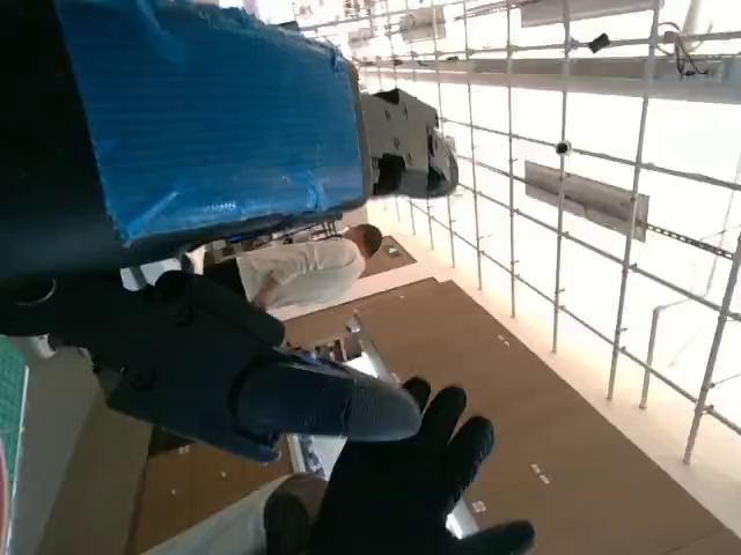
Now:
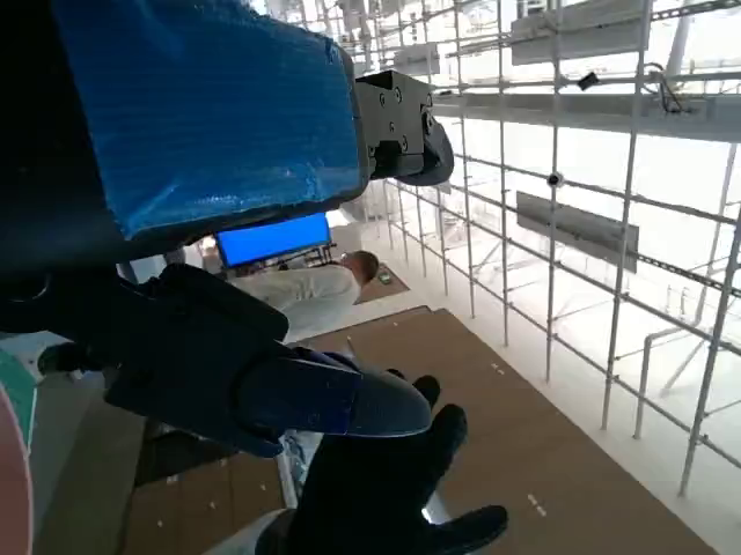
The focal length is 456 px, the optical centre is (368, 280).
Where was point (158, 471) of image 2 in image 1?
[170, 441]
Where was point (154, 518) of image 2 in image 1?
[167, 489]
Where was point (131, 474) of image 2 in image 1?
[144, 445]
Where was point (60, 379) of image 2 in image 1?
[71, 353]
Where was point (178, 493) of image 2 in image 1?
[191, 462]
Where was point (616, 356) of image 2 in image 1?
[623, 327]
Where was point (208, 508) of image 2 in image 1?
[220, 477]
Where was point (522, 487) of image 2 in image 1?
[526, 456]
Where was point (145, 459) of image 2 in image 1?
[157, 430]
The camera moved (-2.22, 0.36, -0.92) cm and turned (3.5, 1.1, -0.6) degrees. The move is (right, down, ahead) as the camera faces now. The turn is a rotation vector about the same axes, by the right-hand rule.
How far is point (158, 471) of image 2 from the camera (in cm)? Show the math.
Match in image 1: (170, 441)
Lens distortion: small
With the camera's turn undone = (170, 441) rotated by (-3.5, -1.1, 0.6) degrees = (153, 472)
Parallax in x = 153 - 158 = -5 px, too small to triangulate
Estimated depth ~ 246.4 cm
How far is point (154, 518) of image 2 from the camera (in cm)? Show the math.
Match in image 1: (167, 489)
Lens distortion: small
With the camera's turn undone = (167, 489) rotated by (-3.5, -1.1, 0.6) degrees = (148, 524)
Parallax in x = 148 - 154 = -6 px, too small to triangulate
Estimated depth ~ 219.1 cm
